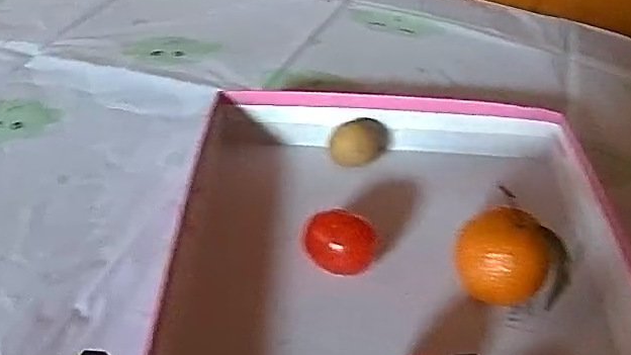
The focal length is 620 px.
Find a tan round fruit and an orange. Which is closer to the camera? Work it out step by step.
Tan round fruit: at (358, 143), depth: about 30.6 cm
Orange: at (504, 252), depth: about 23.0 cm
Compare the depths: 23.0 < 30.6
Answer: orange
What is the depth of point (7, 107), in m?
0.365
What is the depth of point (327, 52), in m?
0.409
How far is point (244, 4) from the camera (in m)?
0.470
